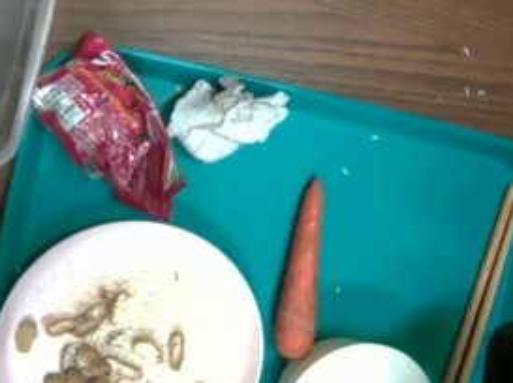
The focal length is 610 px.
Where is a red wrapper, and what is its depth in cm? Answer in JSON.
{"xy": [94, 106], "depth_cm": 40.7}
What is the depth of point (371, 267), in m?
0.472
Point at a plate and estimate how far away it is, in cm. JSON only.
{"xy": [149, 258], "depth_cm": 42.9}
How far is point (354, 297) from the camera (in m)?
0.469
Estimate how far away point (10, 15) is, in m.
0.419
